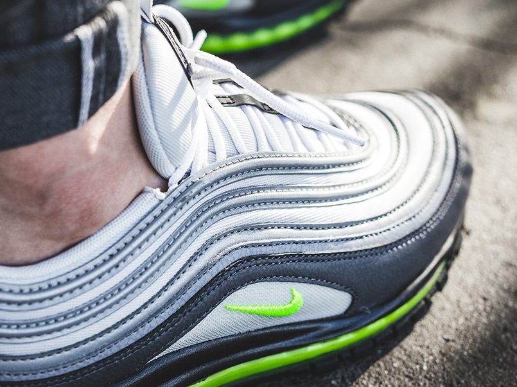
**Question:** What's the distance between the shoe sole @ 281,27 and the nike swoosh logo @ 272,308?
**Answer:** Looks like 30.5 cm.

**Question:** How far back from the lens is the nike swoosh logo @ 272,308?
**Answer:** Roughly 35.0 cm.

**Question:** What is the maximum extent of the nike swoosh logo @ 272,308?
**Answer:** Roughly 3.3 cm.

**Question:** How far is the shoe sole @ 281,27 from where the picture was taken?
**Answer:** I'd say 60.5 cm.

